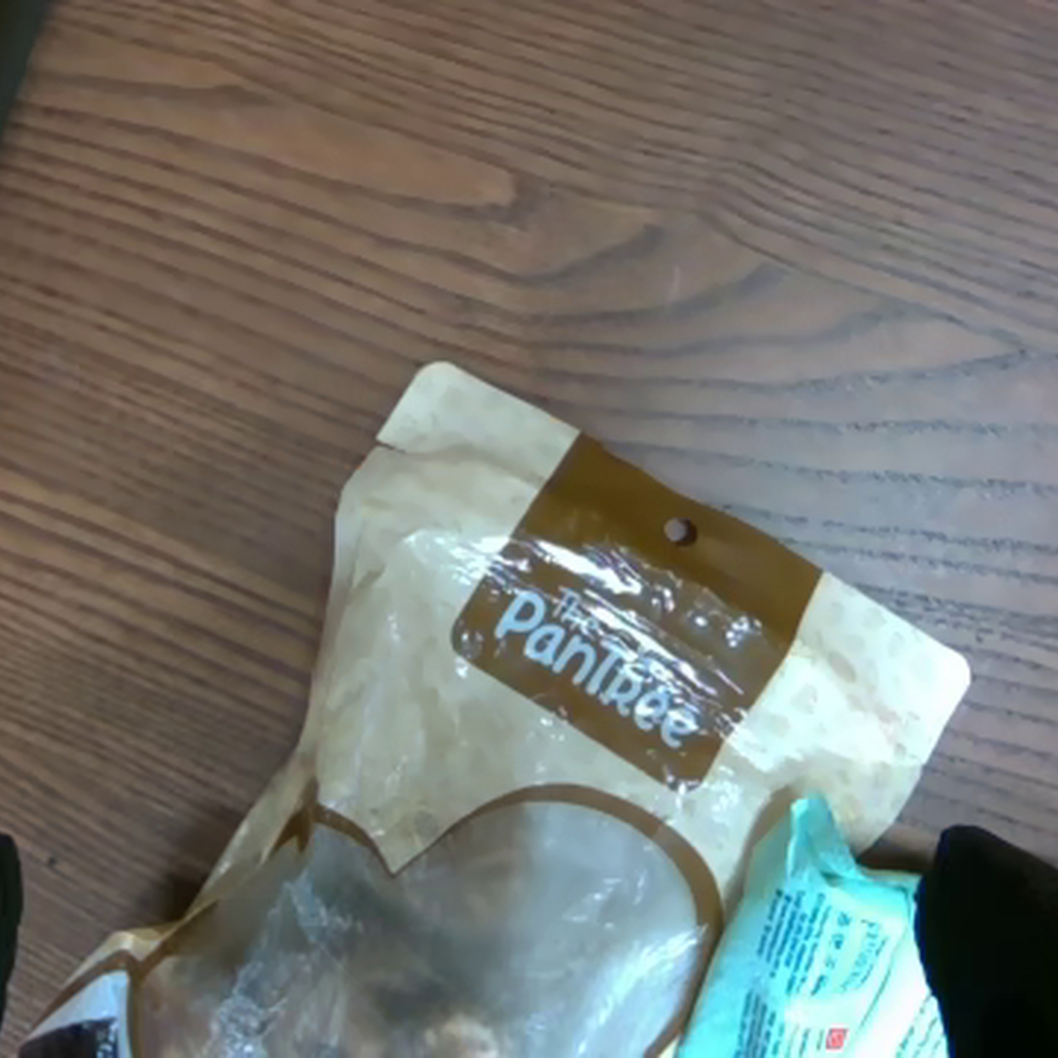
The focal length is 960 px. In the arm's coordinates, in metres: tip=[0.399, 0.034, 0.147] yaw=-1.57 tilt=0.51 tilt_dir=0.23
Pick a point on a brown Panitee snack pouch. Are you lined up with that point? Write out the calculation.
Brown Panitee snack pouch: pixel (609, 677)
Going straight down, the gripper lands at: (525, 699)
Gap right in the picture ≈ 0.019 m
Gap up in the picture ≈ 0.005 m
Picture right, in the arm's axes = (cos(yaw), sin(yaw)) = (cos(-1.57), sin(-1.57)) = (0.001, -1.000)
Picture up, in the arm's axes = (-sin(yaw), cos(yaw)) = (1.000, 0.001)
Move = gap right * picture right + gap up * picture up = 0.019 * (0.001, -1.000) + 0.005 * (1.000, 0.001) = (0.005, -0.019) m
Goal = tip + move = (0.399, 0.034) + (0.005, -0.019) = (0.404, 0.015) m
Distance to move = sqrt(0.005^2 + (-0.019)^2) = 0.01965 m
Lined up (within 0.02 m)? 0.01965 < 0.02, so yes
